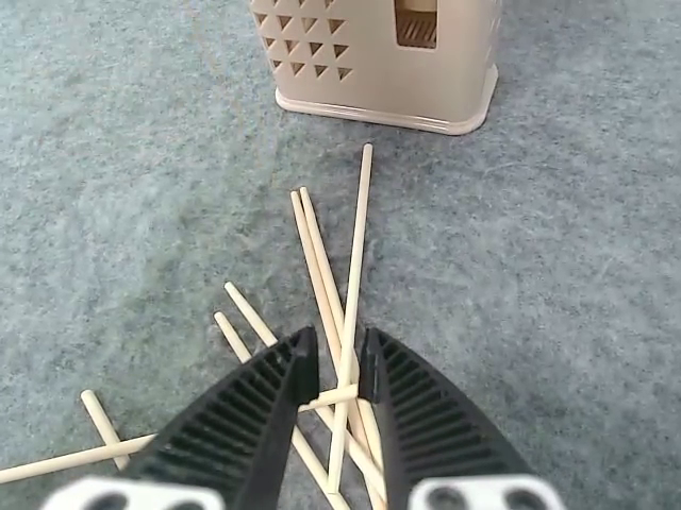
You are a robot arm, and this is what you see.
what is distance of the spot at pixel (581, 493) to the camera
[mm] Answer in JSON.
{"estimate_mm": 191}
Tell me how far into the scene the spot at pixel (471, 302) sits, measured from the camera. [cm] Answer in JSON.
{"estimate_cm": 23.6}
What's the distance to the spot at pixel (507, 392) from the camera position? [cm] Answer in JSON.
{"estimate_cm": 21.3}
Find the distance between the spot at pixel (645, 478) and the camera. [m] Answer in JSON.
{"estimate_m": 0.190}
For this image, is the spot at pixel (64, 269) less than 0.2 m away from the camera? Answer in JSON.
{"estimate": false}
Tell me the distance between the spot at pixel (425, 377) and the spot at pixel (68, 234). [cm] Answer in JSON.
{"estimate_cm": 26.1}
